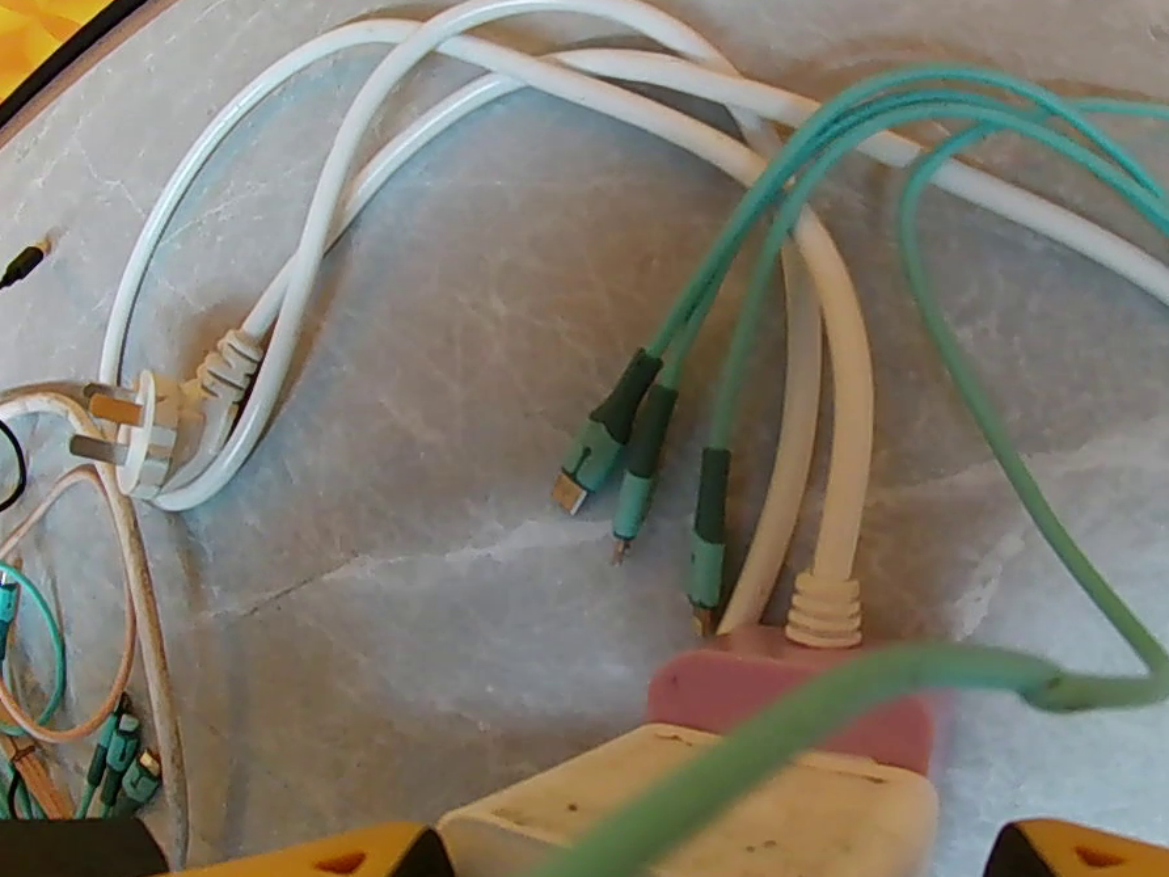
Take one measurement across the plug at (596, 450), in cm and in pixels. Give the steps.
Real size ≈ 3.8 cm
Edges: (562, 508), (653, 356)
Size in the image = √((653 − 562)² + (508 − 356)²) = 177 px
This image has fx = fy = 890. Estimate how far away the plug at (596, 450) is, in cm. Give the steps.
Distance = focal length × real size / size in the image = 890 × 3.8 / 177 = 19.1 cm
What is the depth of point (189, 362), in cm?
23.3
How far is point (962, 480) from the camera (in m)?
0.170
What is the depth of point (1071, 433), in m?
0.165
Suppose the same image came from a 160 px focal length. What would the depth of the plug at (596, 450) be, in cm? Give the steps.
Distance = focal length × real size / size in the image = 160 × 3.8 / 177 = 3.4 cm
